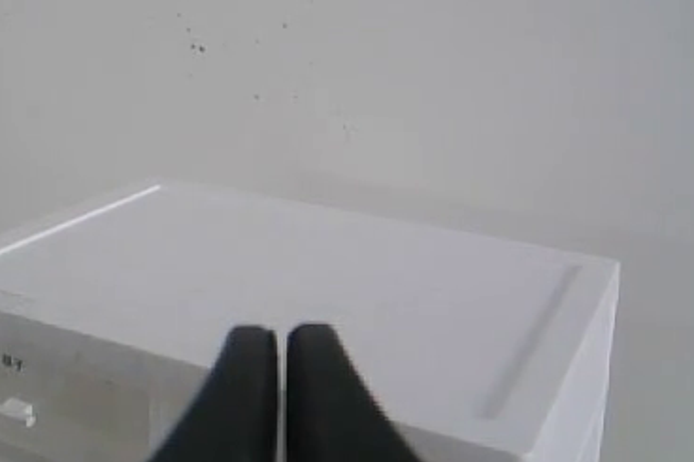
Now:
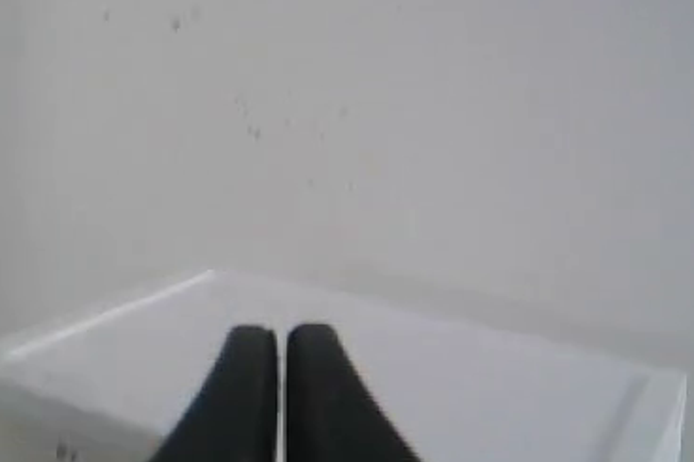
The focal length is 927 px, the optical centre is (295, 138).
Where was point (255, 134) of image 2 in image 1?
[199, 43]
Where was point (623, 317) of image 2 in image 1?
[562, 209]
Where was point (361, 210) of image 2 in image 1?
[307, 115]
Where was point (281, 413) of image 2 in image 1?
on the gripper
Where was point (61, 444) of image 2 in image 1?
[6, 353]
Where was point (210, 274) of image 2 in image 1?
[157, 184]
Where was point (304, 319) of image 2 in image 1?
[249, 224]
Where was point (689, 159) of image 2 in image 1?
[624, 52]
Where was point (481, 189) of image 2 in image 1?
[424, 90]
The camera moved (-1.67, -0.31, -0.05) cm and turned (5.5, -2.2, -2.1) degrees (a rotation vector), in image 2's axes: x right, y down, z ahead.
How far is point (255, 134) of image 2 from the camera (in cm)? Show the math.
In image 1: (199, 43)
Lens distortion: small
With the camera's turn undone = (199, 43) rotated by (-5.5, 2.2, 2.1) degrees = (237, 130)
Disparity in x = 237 - 255 = -18 px
Pixels from centre = 237 - 295 = -58 px
Depth = (focal length × move right - pixels from centre × move ahead) / disparity = (927 × (-1.67) - (-58) × (-0.05)) / (-18) = (-1548.09 - 2.9) / (-18) = -1550.99 / (-18) = 86.2 cm
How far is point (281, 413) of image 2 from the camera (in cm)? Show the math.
In image 1: it moves with the camera, so can't triangulate
Depth by eye ≈ 9.9 cm
